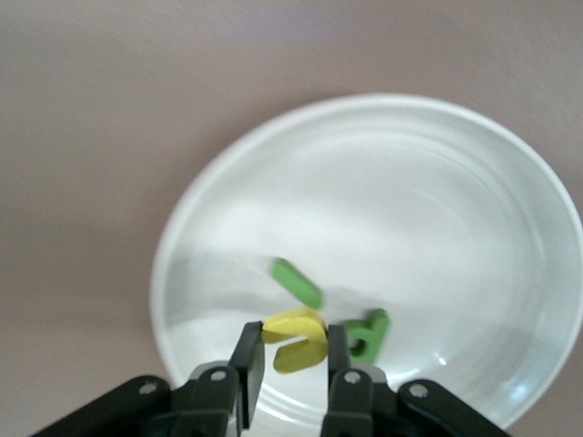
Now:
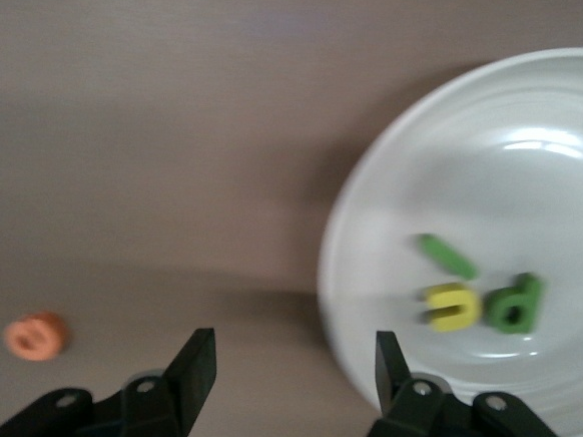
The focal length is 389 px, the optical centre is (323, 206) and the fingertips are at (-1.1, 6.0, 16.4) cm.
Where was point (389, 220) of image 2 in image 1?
[239, 239]
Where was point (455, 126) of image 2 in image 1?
[317, 154]
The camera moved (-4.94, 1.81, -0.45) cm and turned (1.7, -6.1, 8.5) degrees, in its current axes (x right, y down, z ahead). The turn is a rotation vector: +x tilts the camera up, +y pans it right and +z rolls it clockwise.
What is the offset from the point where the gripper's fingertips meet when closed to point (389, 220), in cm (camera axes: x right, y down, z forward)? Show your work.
Match in image 1: (239, 239)
Lens distortion: small
Corrected for the turn = (239, 239) rotated by (-1.7, 6.1, -8.5) degrees = (288, 259)
Parallax in x = 288 − 389 = -101 px
Pixels from centre = 288 − 323 = -35 px
Depth = (focal length × move right − pixels from centre × move ahead) / parallax = (389 × (-4.94) − (-35) × (-0.45)) / (-101) = (-1921.66 − 15.75) / (-101) = -1937.41 / (-101) = 19.2 cm
Right of the camera = (x − centre x) × depth / focal length = (389 − 323) × 19.2 / 389 = 3.3 cm
Down from the camera = (y − centre y) × depth / focal length = (220 − 206) × 19.2 / 389 = 0.7 cm
Offset = (right, down, depth) − fingertips = (3.3, 0.7, 19.2) − (-1.1, 6.0, 16.4) = (4.4, -5.3, 2.8) cm
If I closed now, would that point be between the fingertips? no
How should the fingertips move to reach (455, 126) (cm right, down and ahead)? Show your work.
Match in image 1: (317, 154)
Lens distortion: small
Corrected for the turn = (317, 154) rotated by (-1.7, 6.1, -8.5) degrees = (352, 164)
Parallax in x = 352 − 455 = -103 px
Pixels from centre = 352 − 323 = 29 px
Depth = (focal length × move right − pixels from centre × move ahead) / parallax = (389 × (-4.94) − 29 × (-0.45)) / (-103) = (-1921.66 − (-13.05)) / (-103) = -1908.61 / (-103) = 18.5 cm
Right of the camera = (x − centre x) × depth / focal length = (455 − 323) × 18.5 / 389 = 6.3 cm
Down from the camera = (y − centre y) × depth / focal length = (126 − 206) × 18.5 / 389 = -3.8 cm
Offset = (right, down, depth) − fingertips = (6.3, -3.8, 18.5) − (-1.1, 6.0, 16.4) = (7.4, -9.8, 2.1) cm
If I closed now, would that point be between the fingertips? no
